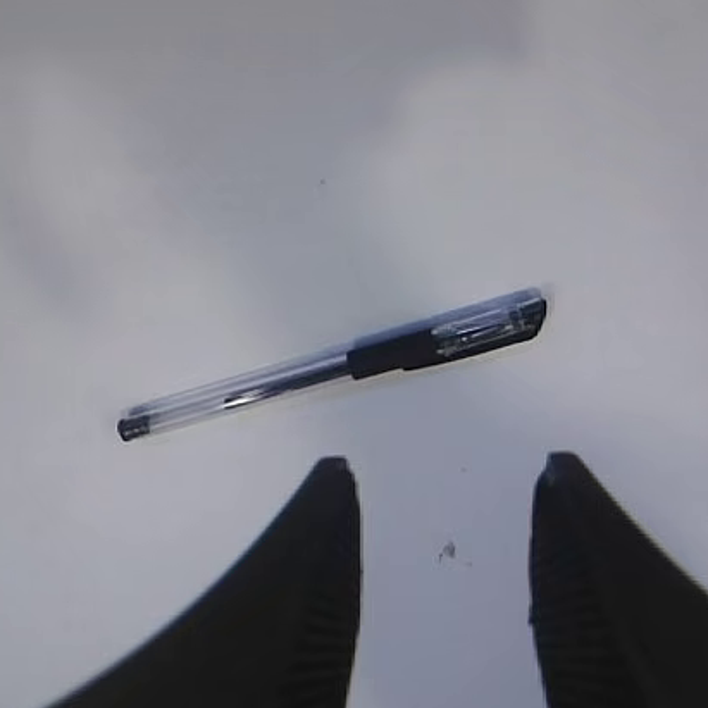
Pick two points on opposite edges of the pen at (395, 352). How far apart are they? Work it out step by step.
Actual size ≈ 15.4 cm
Endpoints: (118, 433), (547, 308)
Size in pixels = √((547 − 118)² + (433 − 308)²) = 447 px
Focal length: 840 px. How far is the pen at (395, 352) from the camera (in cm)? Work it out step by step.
Depth = focal length × actual size / size in pixels = 840 × 15.4 / 447 = 28.9 cm
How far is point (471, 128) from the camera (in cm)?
26.6
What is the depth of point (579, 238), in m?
0.27
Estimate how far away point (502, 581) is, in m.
0.30
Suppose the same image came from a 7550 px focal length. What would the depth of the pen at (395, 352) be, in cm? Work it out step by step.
Depth = focal length × actual size / size in pixels = 7550 × 15.4 / 447 = 260.1 cm
